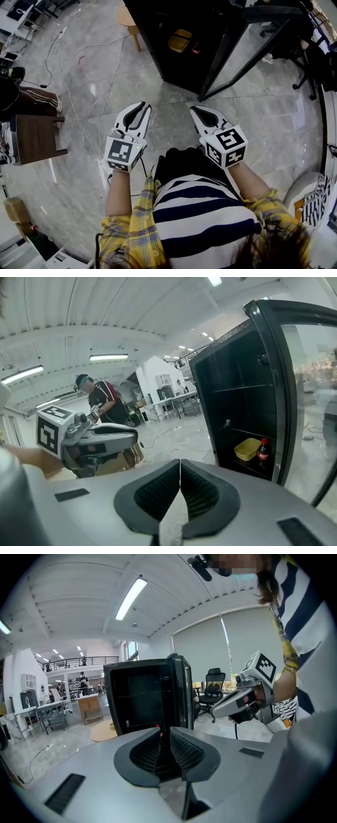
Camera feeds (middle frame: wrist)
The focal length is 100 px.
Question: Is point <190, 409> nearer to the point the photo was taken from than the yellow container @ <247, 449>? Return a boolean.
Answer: False

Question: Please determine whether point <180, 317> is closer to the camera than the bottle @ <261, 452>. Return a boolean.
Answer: False

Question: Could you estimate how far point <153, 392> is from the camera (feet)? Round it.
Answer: 12

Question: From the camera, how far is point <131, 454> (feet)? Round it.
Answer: 5

